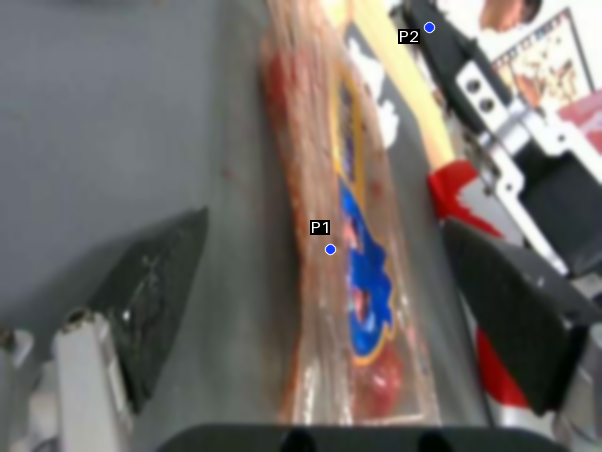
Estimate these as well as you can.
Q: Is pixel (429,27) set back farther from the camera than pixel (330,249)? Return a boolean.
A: True
